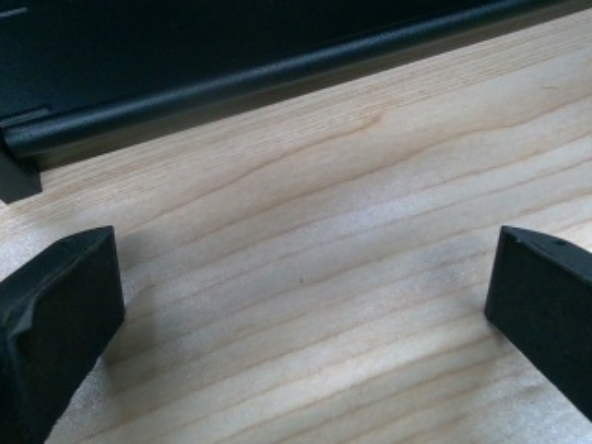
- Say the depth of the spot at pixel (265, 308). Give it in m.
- 0.130 m from the camera.
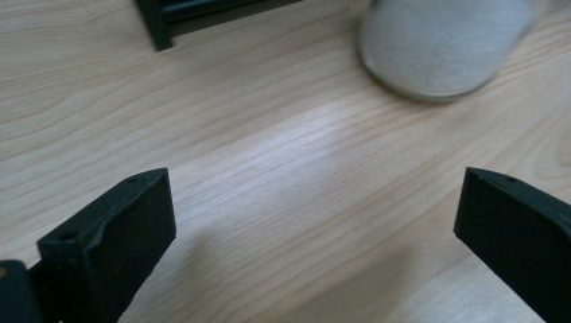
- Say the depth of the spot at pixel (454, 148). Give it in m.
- 0.170 m from the camera.
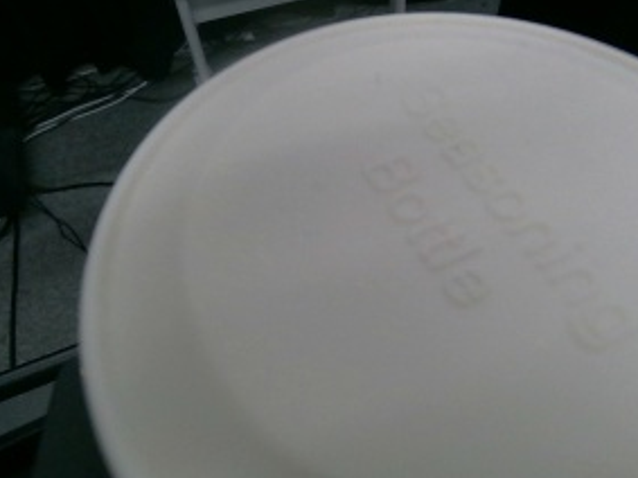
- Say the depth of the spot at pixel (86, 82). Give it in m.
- 2.181 m from the camera.
